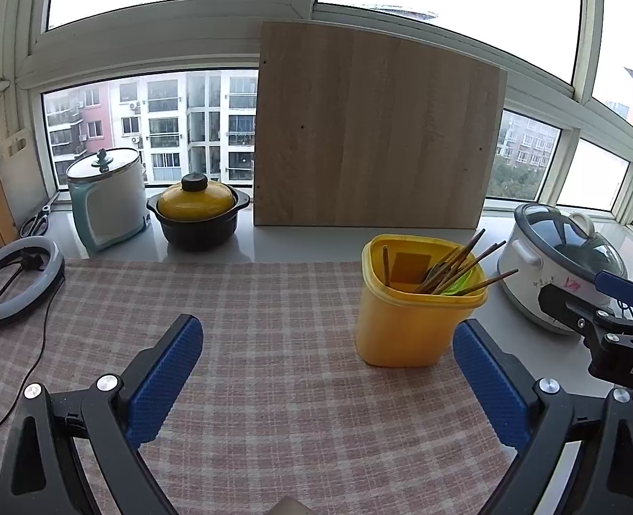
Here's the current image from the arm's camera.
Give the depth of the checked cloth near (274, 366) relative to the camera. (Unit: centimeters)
37.2 centimeters
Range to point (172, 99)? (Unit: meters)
0.575 meters
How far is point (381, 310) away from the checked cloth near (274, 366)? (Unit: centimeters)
15.9 centimeters
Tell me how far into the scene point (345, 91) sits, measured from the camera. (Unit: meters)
0.515 meters
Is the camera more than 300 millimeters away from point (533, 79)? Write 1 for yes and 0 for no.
1
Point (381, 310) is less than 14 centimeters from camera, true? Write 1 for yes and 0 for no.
0
